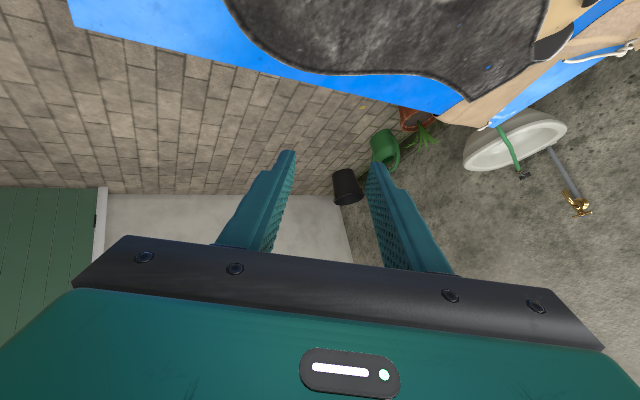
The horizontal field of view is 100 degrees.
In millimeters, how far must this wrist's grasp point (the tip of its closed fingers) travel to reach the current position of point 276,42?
254

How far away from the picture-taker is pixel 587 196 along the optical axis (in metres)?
1.238

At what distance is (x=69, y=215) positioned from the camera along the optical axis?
5.732 feet

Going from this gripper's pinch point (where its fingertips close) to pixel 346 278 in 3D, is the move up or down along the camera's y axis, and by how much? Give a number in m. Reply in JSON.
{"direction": "down", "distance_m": 0.044}

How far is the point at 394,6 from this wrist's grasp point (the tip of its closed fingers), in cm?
28.4

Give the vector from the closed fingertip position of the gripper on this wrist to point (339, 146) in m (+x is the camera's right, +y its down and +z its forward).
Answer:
(0.139, -0.384, 1.846)

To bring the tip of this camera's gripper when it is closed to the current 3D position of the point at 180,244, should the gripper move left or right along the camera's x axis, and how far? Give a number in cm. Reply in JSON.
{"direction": "left", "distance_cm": 4.9}

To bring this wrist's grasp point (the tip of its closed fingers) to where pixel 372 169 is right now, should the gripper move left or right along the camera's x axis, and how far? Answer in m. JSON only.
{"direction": "right", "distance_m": 0.028}

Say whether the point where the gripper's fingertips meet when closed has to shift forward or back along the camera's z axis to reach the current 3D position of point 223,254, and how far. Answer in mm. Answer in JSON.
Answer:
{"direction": "back", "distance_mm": 131}

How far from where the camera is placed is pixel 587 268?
1239mm

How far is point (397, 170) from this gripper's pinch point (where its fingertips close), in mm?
2136

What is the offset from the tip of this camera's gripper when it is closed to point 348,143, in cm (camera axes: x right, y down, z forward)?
(20.7, -40.4, 183.3)

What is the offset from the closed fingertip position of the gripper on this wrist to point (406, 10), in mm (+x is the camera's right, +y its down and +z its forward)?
(106, -229, 152)

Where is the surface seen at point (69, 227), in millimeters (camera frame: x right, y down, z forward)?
(-1598, 175, 1722)

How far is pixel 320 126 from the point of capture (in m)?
1.769

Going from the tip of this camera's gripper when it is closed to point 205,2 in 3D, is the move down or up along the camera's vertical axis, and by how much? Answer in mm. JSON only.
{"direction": "up", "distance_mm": 199}

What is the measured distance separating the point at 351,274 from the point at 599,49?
0.756 meters

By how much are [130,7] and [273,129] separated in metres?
1.426

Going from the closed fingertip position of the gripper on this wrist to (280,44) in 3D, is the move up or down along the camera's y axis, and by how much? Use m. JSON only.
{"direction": "up", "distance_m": 0.188}

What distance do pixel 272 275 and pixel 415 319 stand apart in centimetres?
3.7
